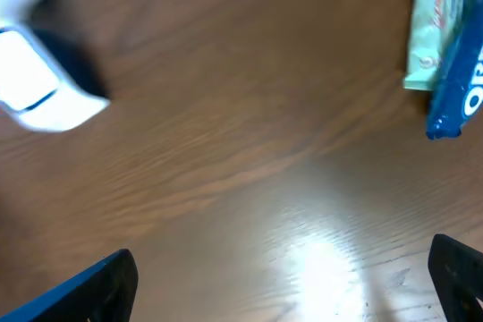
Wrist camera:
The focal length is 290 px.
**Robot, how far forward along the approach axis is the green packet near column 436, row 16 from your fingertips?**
0.254 m

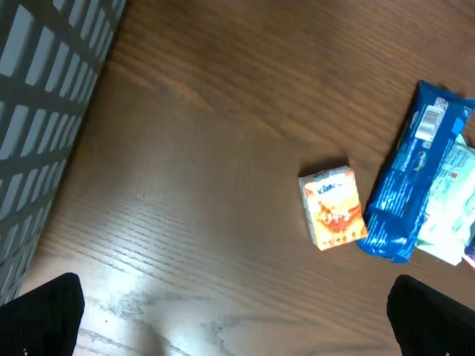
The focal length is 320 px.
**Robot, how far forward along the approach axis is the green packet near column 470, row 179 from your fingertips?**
0.222 m

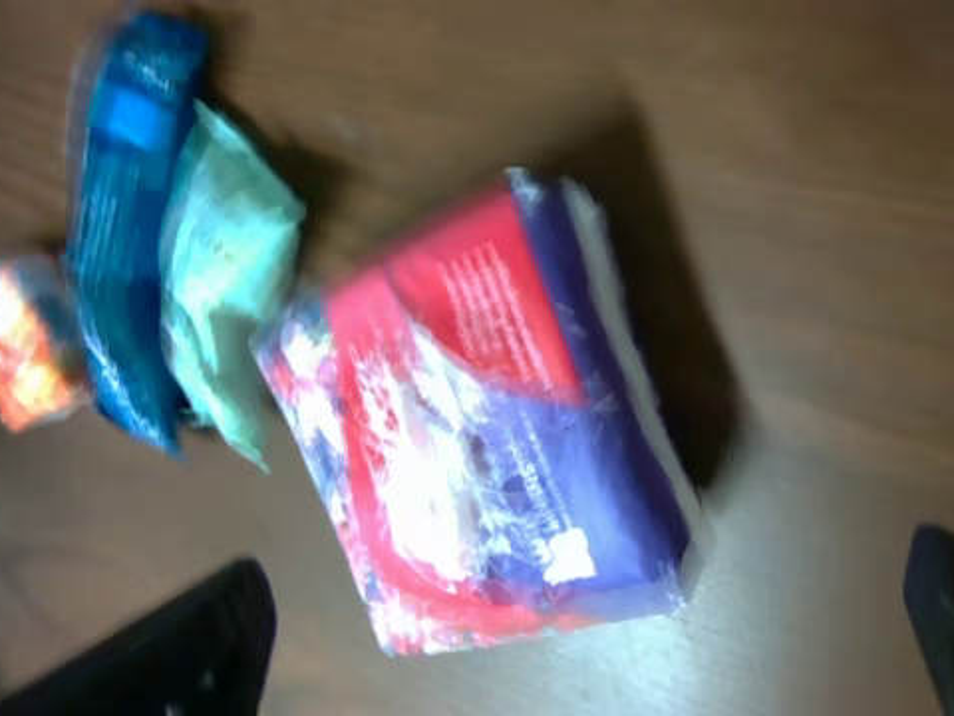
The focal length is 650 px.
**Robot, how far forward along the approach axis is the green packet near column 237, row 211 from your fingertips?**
0.163 m

